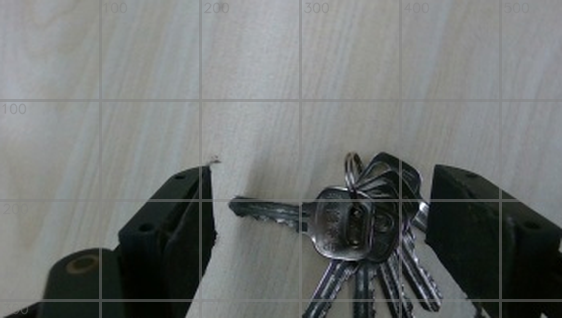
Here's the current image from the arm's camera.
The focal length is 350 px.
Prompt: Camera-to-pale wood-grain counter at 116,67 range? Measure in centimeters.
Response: 13.6cm

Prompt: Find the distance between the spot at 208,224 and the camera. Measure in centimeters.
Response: 9.8cm

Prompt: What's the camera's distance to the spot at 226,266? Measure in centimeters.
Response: 13.0cm

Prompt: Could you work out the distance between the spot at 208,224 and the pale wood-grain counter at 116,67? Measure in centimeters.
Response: 7.9cm

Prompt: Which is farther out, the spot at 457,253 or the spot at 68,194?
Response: The spot at 68,194

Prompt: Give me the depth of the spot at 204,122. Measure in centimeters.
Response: 13.1cm

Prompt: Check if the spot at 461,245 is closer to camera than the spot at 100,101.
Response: Yep

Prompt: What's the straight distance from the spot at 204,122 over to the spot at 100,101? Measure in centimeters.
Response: 4.3cm

